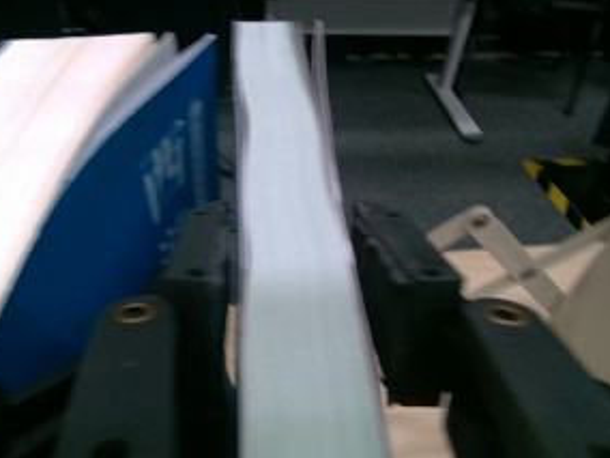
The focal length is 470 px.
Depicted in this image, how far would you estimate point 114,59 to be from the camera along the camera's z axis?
0.128 meters

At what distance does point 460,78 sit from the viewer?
1996 mm

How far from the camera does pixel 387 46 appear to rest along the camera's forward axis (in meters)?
2.174

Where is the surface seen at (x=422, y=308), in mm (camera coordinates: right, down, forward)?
(18, 12, 76)

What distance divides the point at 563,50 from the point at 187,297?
2721 mm

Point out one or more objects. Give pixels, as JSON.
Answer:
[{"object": "blue-covered book", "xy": [151, 207]}]

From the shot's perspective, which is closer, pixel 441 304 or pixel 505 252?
pixel 441 304

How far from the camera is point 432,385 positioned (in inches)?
3.14

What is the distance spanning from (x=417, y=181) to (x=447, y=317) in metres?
1.499

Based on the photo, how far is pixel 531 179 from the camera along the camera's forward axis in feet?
5.212

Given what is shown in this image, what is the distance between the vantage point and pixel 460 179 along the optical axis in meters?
1.559

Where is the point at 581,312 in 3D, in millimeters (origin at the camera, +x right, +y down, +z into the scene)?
(151, 46, 276)

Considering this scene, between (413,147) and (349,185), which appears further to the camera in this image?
(413,147)

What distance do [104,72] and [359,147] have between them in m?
1.574

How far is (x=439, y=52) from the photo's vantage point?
7.252ft

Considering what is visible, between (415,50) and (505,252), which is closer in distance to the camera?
(505,252)

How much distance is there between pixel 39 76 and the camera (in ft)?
0.381

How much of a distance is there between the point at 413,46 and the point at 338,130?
2.464ft
